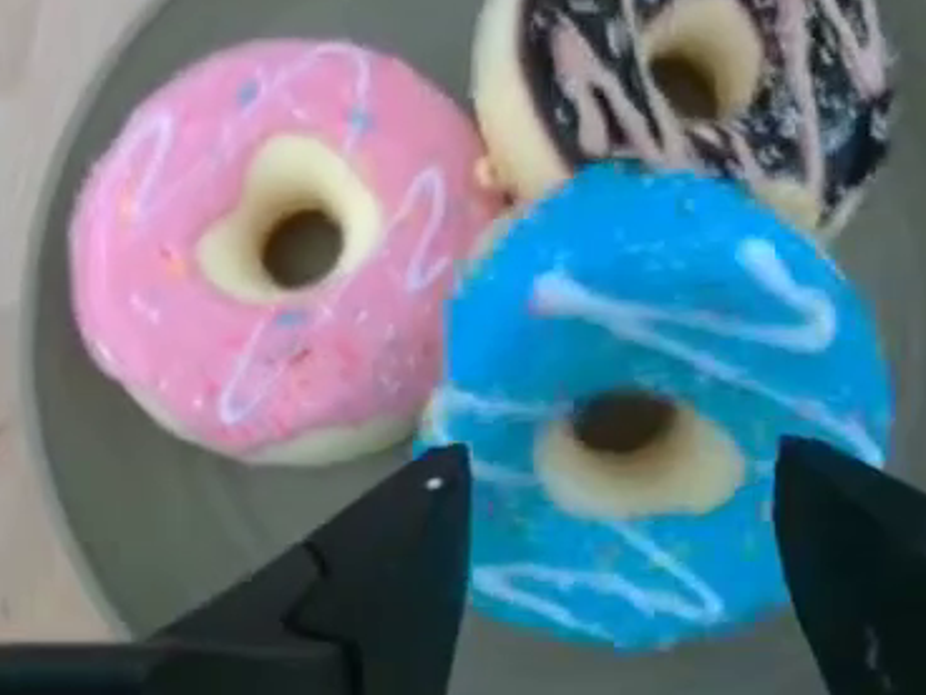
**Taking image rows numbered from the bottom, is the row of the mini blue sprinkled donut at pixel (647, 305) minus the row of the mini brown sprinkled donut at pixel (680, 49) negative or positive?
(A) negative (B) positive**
A

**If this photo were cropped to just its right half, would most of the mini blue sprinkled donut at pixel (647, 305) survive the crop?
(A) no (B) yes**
B

